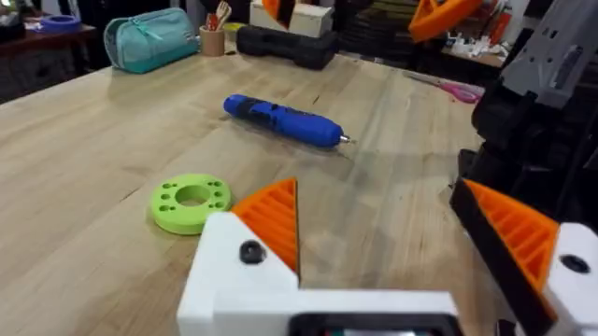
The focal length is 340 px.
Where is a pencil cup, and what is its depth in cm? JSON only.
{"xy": [212, 37], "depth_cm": 81.5}
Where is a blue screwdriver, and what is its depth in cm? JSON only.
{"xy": [308, 127], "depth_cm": 52.3}
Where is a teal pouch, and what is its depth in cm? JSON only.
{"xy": [150, 40], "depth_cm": 71.0}
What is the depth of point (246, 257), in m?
0.130
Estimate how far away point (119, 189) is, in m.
0.411
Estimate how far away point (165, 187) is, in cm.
40.0
